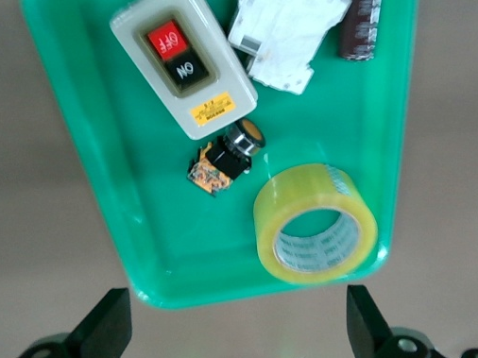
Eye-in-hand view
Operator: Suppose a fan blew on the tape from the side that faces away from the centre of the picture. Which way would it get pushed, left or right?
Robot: left
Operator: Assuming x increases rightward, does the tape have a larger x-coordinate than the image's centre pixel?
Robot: yes
